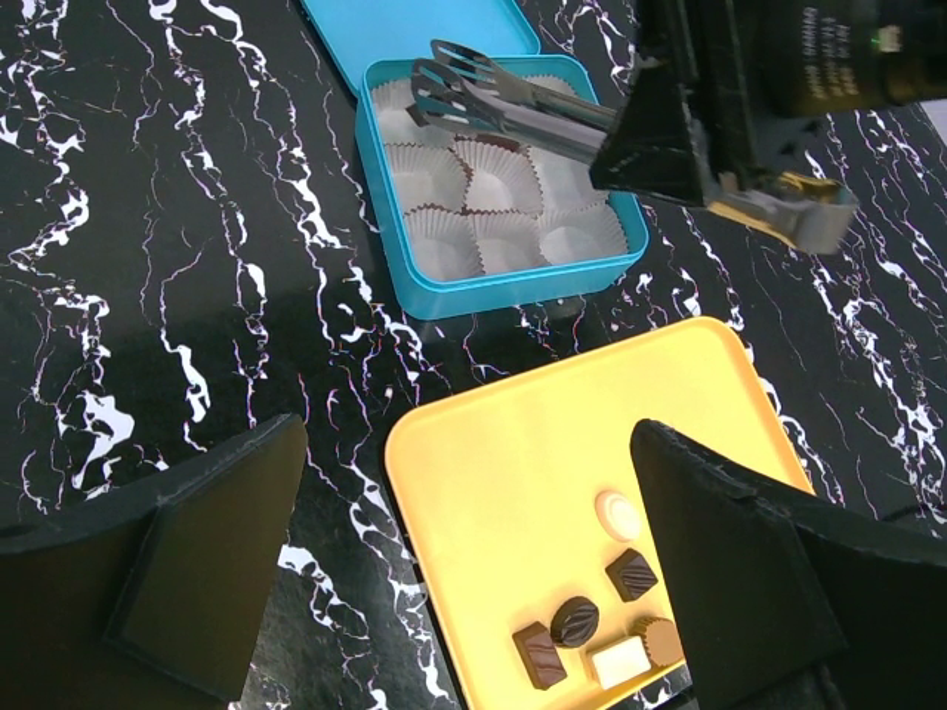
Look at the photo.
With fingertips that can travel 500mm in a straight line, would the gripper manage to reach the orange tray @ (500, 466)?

yes

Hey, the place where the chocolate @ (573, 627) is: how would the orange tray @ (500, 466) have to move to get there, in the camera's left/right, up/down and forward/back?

right 45mm, then down 98mm, then back 33mm

